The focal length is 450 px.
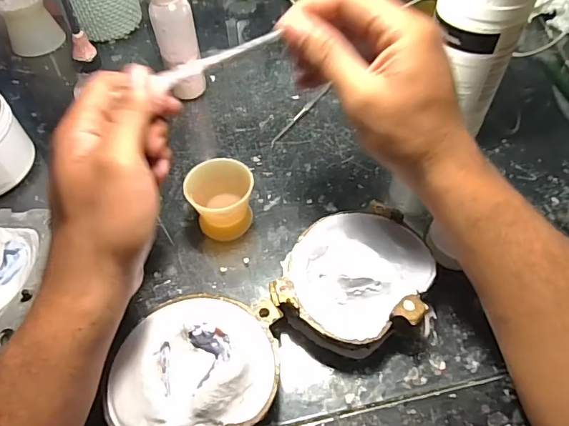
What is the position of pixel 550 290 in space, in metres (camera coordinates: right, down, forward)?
(0.145, 0.042, 0.243)

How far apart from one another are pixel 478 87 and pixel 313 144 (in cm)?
15.1

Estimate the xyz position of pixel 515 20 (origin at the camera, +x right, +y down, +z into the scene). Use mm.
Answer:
(168, -140, 325)

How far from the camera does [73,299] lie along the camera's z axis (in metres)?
0.22

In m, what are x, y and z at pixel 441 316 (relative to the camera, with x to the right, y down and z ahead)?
(0.113, 0.075, 0.323)

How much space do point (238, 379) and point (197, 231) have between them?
0.15 m

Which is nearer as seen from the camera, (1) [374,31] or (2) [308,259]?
(1) [374,31]

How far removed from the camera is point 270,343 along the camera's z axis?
28.3 centimetres

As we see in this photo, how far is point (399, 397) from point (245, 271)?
0.14 meters

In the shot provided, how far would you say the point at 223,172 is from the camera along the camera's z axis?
1.151ft

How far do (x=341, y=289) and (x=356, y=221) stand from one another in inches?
2.19

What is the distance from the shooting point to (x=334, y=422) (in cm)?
28.5

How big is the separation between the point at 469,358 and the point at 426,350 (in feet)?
0.09

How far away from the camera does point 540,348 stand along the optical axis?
0.25m

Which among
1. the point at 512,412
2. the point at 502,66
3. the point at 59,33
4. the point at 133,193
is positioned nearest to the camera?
the point at 133,193

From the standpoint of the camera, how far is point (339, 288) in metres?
0.32

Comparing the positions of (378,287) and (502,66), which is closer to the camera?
(378,287)

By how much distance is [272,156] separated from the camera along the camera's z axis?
422mm

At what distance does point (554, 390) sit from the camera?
24.6cm

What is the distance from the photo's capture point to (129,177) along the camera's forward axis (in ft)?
0.75

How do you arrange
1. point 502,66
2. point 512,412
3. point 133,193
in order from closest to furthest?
point 133,193 < point 512,412 < point 502,66

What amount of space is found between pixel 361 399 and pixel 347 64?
0.21 meters

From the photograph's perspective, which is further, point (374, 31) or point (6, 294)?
point (6, 294)
